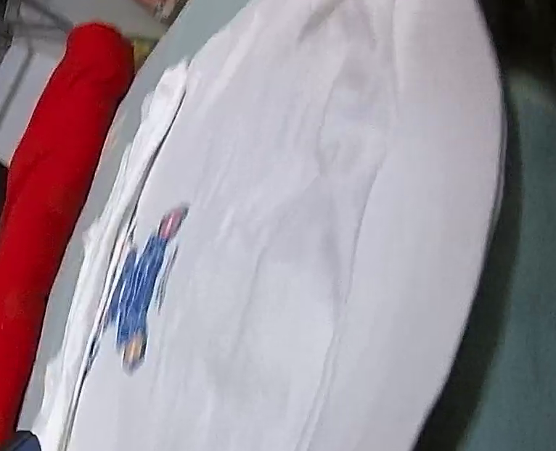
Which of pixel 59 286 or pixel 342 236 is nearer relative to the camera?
pixel 342 236

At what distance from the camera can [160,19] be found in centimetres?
216.5

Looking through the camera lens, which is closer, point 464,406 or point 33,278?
point 464,406

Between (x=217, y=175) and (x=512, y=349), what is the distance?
191 millimetres

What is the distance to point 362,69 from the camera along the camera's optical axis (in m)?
0.191

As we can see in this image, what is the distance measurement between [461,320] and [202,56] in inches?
14.12

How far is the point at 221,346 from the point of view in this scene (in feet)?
0.641

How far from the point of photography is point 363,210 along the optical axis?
158 millimetres

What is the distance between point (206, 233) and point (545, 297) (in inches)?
6.79

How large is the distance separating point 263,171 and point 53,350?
0.463 meters

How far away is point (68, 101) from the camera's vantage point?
2.957 feet

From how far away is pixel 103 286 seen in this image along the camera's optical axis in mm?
401

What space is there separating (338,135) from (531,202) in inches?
3.20

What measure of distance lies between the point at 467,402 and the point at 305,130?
12.8 cm

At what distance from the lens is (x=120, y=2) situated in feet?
7.094

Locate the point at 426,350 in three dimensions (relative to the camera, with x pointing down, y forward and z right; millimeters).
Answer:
(27, 117, 34)

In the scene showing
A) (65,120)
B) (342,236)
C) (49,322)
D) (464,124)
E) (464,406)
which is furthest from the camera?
(65,120)

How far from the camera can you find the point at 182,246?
277 millimetres

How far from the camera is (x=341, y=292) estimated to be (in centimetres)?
15.0

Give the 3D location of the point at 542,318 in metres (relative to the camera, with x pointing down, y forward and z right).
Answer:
(0.018, 0.108, 0.059)

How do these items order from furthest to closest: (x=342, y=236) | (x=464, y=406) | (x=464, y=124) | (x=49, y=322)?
(x=49, y=322), (x=342, y=236), (x=464, y=124), (x=464, y=406)

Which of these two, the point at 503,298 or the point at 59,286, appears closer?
the point at 503,298

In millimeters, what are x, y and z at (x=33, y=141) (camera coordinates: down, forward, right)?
(-165, 913, -436)
